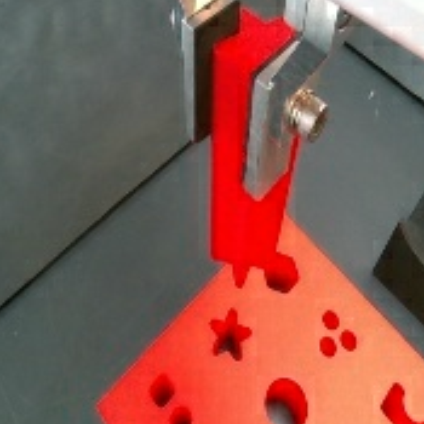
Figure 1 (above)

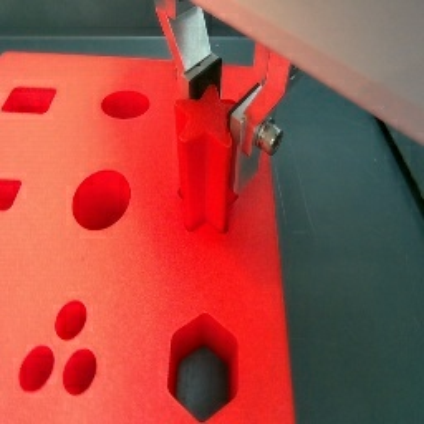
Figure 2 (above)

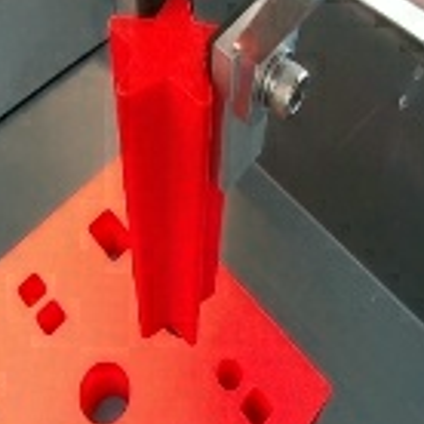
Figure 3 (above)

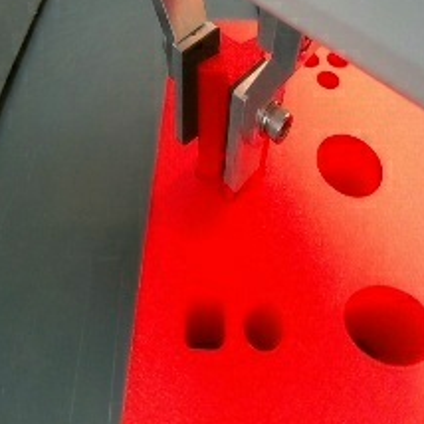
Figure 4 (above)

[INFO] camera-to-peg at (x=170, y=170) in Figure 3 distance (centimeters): 14
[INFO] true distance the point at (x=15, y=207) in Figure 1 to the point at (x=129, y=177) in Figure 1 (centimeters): 13
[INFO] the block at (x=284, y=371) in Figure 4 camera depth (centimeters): 13
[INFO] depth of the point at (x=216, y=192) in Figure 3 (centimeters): 15
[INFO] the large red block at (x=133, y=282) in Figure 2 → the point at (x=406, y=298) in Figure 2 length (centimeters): 20
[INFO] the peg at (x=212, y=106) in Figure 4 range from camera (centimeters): 14
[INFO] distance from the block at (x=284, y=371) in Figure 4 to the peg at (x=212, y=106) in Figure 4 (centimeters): 9
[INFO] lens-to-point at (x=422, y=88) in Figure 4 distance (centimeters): 6
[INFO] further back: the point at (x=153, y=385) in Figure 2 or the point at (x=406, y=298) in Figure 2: point at (x=406, y=298) in Figure 2
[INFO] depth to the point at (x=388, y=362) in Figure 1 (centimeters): 33
